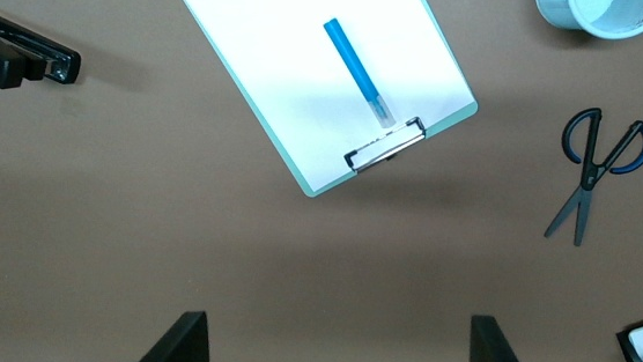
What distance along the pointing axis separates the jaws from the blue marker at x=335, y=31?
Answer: 317 millimetres
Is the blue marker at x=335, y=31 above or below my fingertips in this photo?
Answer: above
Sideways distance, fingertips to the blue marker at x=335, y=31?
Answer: left: 24 millimetres
